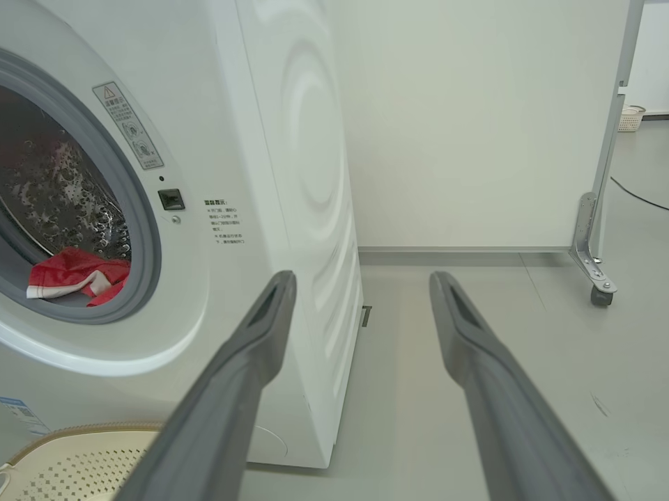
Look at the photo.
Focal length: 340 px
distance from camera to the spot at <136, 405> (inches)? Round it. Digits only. 19
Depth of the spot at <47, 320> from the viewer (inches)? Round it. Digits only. 19
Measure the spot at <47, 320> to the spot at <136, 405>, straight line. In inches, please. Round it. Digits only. 7
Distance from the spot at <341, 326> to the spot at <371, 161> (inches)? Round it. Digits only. 19
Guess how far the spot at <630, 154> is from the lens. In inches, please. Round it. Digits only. 73
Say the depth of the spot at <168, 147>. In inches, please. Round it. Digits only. 12
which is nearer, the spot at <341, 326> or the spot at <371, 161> spot at <341, 326>
